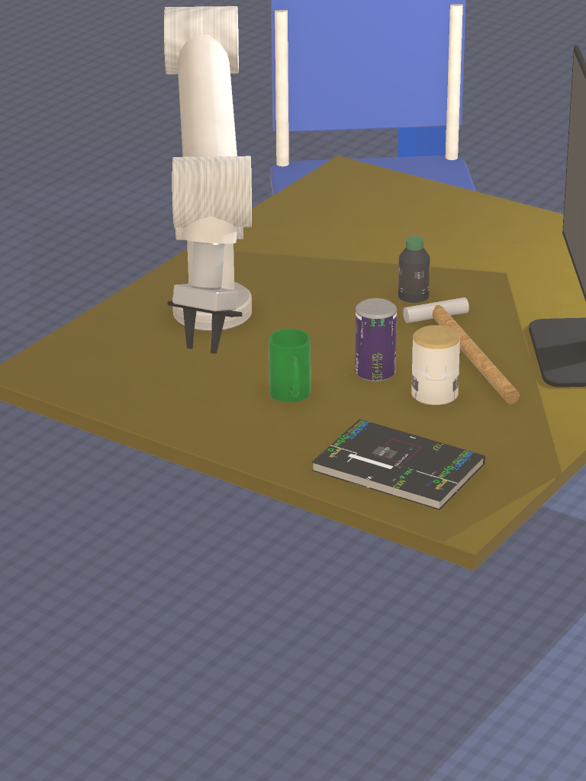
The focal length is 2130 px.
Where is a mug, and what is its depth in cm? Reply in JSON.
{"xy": [289, 364], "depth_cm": 335.7}
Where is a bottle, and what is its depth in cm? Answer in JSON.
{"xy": [413, 271], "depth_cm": 365.5}
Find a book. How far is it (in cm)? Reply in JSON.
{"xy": [399, 464], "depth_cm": 319.7}
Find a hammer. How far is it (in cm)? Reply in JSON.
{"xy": [466, 342], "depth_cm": 350.7}
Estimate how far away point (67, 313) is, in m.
5.142
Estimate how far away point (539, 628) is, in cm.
401.9
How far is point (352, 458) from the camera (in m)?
3.211
